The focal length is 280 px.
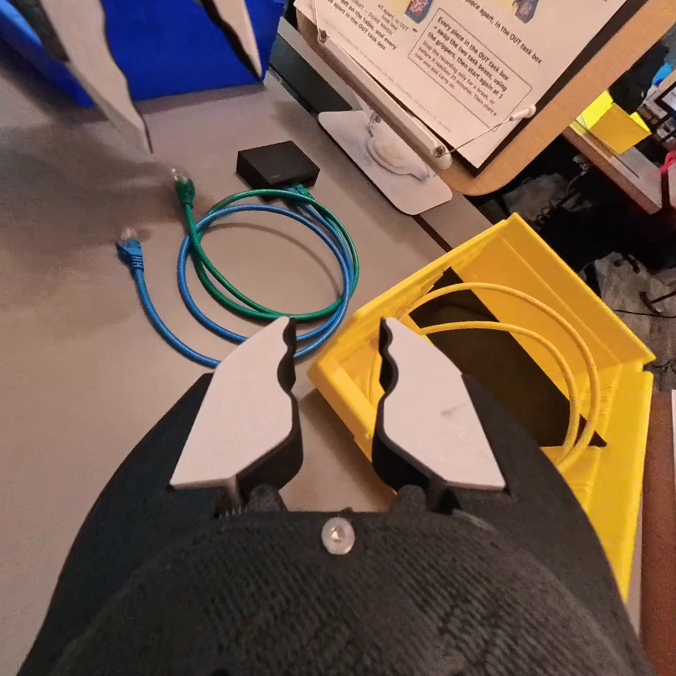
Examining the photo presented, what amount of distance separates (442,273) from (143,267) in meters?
0.260

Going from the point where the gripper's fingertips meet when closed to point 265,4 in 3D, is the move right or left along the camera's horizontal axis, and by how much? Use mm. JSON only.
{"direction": "left", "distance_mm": 88}

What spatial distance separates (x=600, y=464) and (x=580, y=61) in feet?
1.197

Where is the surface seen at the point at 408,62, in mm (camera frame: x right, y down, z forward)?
(77, -300, 309)

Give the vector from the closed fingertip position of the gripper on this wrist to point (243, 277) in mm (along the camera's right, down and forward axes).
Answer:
(-90, -49, 125)

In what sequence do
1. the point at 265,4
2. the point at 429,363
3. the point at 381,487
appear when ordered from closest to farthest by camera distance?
1. the point at 429,363
2. the point at 381,487
3. the point at 265,4

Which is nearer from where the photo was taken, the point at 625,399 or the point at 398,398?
the point at 398,398

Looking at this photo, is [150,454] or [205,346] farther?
[205,346]

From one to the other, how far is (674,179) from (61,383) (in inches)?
84.61

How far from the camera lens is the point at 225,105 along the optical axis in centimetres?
37.4

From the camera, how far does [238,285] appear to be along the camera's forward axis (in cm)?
26.3

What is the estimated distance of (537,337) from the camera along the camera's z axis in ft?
0.782

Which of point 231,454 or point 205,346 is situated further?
point 205,346

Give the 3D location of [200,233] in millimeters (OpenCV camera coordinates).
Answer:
(-129, -98, 265)

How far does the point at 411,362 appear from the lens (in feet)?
0.321

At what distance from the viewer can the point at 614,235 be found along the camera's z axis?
4.799ft

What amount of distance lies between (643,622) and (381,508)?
30.2 centimetres

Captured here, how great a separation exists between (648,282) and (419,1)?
3.917 meters

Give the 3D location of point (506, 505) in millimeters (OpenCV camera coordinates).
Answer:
(35, 35, 58)

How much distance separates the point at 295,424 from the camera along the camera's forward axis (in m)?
0.075

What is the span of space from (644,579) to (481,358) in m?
0.296

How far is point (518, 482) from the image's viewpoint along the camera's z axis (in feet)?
0.204

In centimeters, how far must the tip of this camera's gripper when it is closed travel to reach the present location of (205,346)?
13.5

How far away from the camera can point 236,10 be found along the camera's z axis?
18.8cm

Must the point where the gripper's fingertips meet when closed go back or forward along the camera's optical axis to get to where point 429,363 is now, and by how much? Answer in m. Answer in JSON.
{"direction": "back", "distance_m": 0.047}

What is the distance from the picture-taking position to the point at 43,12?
143 mm

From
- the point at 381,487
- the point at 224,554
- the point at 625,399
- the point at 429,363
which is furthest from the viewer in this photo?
the point at 625,399
